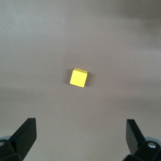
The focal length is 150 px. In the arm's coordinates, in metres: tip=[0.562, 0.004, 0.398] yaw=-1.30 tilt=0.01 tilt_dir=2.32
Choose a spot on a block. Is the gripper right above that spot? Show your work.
Block: at (78, 77)
Where the gripper would land: (89, 70)
Error right in the picture ≈ -0.036 m
Error up in the picture ≈ -0.019 m
Picture right, in the arm's axes = (cos(yaw), sin(yaw)) = (cos(-1.30), sin(-1.30)) = (0.267, -0.964)
Picture up, in the arm's axes = (-sin(yaw), cos(yaw)) = (0.964, 0.267)
Move = error right * picture right + error up * picture up = -0.036 * (0.267, -0.964) + (-0.019) * (0.964, 0.267) = (-0.028, 0.030) m
New position = tip + move = (0.562, 0.004) + (-0.028, 0.030) = (0.534, 0.034) m
Distance to move = sqrt((-0.028)^2 + 0.030^2) = 0.041 m
Lined up (within 0.02 m)? 0.041 >= 0.02, so no
